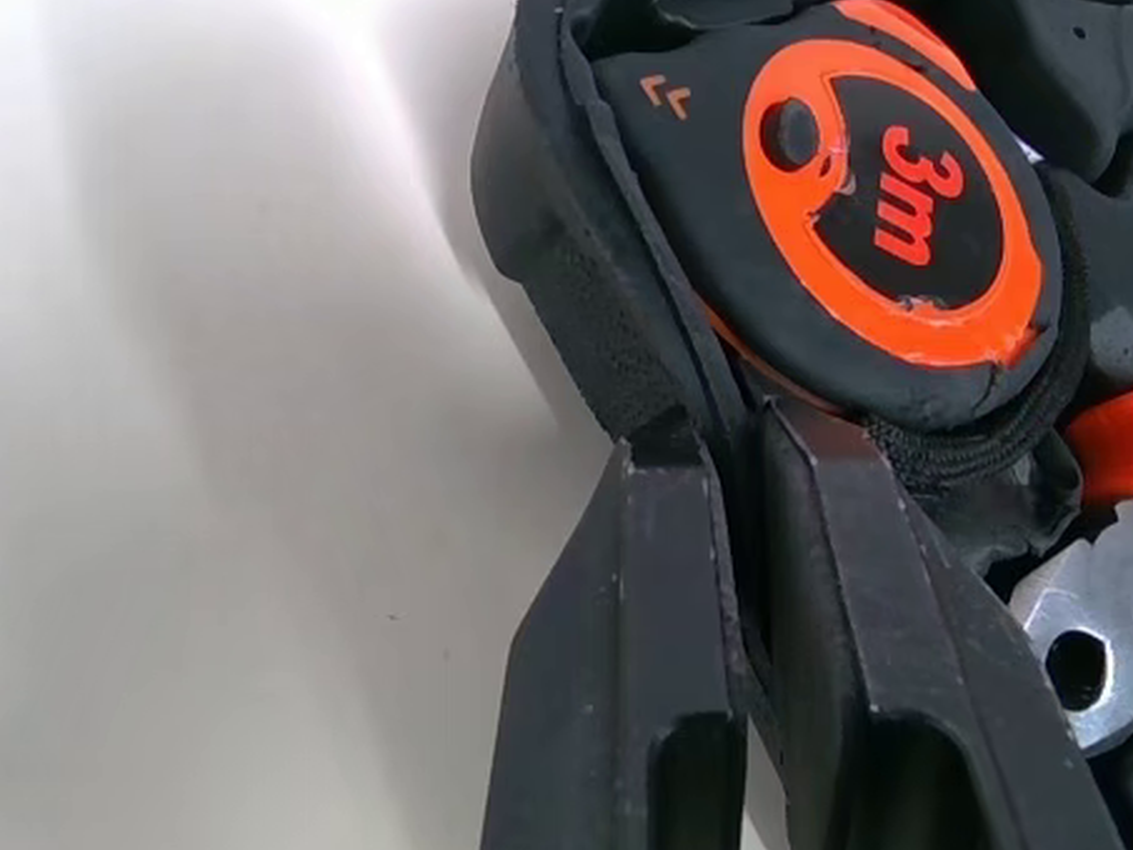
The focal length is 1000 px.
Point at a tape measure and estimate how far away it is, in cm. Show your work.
Pixel: (854, 211)
Edge pixels: (759, 26), (964, 423)
Size in the image = sqrt((964 - 759)^2 + (423 - 26)^2) = 447 px
Actual size: about 5.2 cm
Depth = focal length * actual size / size in the image = 1000 * 5.2 / 447 = 11.6 cm
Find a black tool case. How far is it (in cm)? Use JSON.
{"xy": [836, 611], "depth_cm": 6.7}
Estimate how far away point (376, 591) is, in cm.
10.5
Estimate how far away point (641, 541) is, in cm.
7.3
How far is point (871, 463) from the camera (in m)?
0.085
